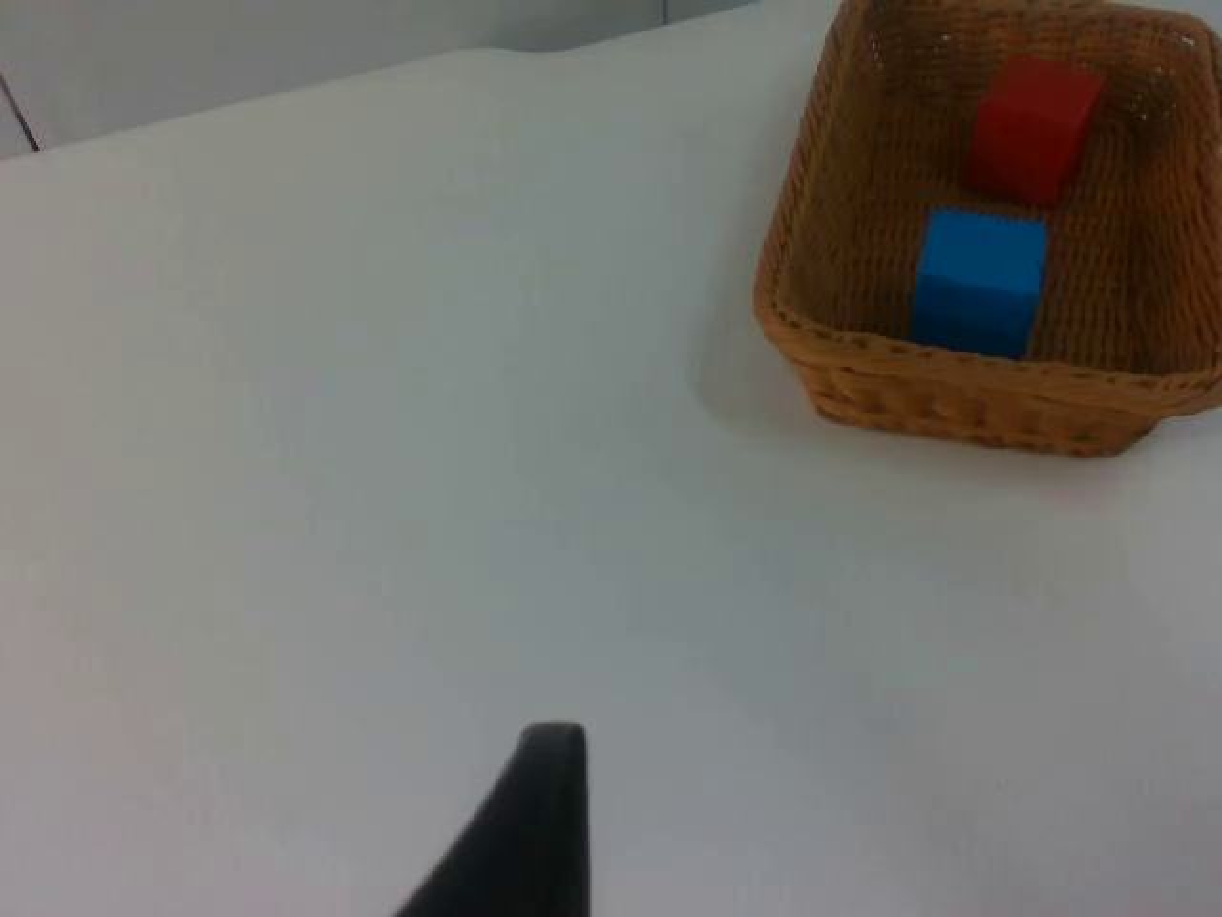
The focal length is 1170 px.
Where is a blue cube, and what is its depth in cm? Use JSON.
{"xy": [978, 283], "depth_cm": 48.4}
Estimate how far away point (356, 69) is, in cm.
71.5
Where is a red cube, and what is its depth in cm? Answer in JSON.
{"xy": [1035, 127], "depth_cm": 56.2}
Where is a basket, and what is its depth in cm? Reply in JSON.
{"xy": [955, 402], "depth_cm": 47.8}
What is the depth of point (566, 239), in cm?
61.1
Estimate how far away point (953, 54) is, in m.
0.641
